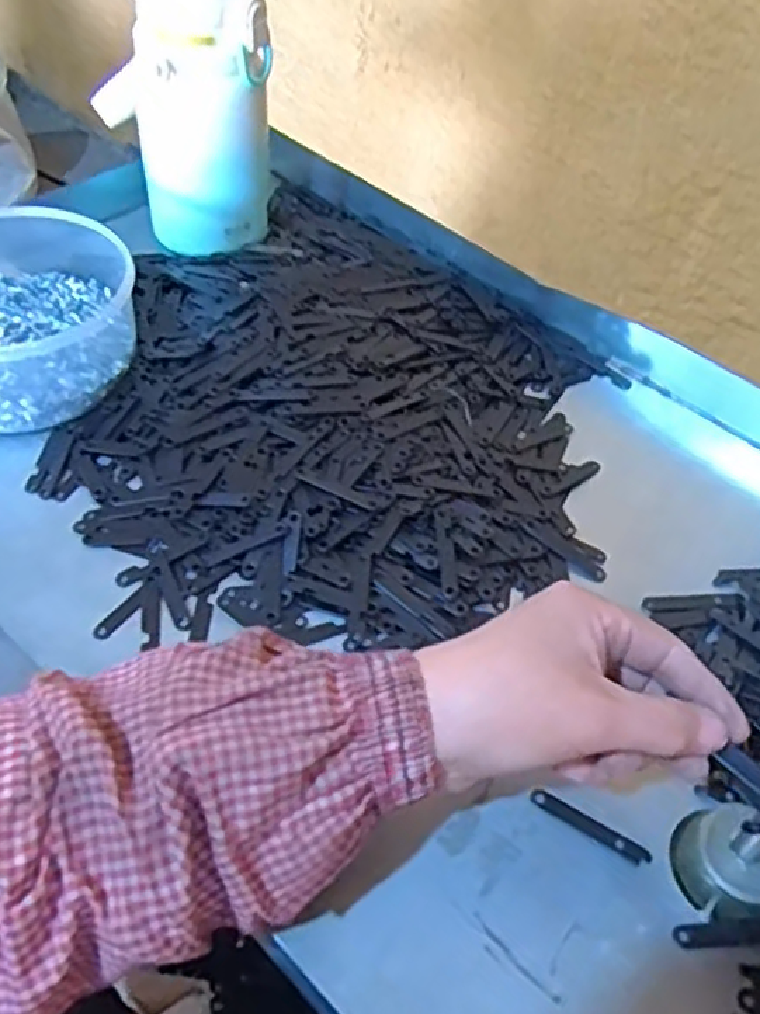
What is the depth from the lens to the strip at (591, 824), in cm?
37.1
